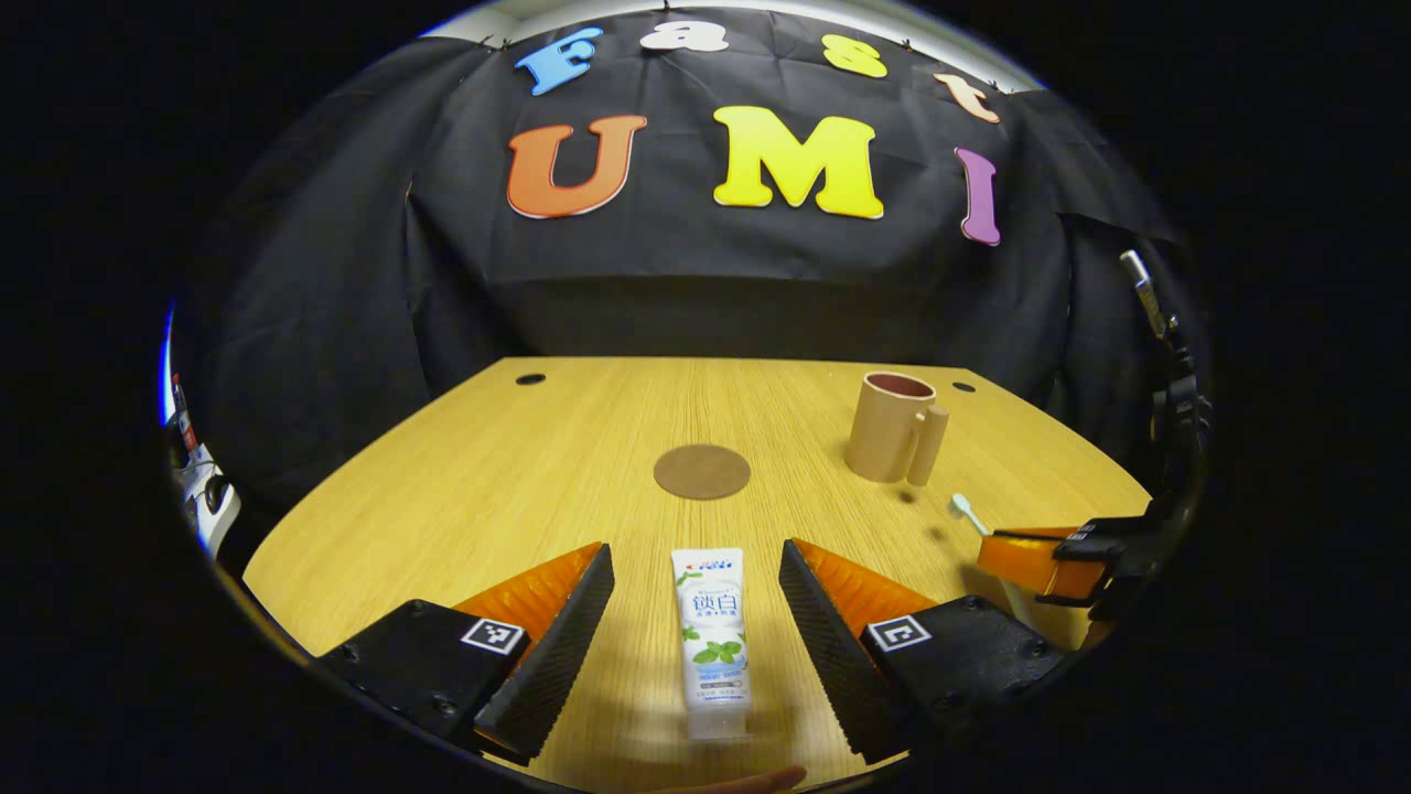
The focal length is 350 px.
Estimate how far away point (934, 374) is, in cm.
62.6
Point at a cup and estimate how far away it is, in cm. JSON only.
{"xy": [893, 428], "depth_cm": 27.6}
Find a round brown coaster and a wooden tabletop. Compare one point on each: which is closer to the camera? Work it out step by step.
Round brown coaster: at (702, 471), depth ≈ 32.1 cm
Wooden tabletop: at (529, 485), depth ≈ 28.5 cm
Depths: 28.5 < 32.1
Answer: wooden tabletop
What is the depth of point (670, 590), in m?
0.193
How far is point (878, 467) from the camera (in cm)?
29.7
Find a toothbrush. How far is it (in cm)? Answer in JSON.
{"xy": [967, 510], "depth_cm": 21.2}
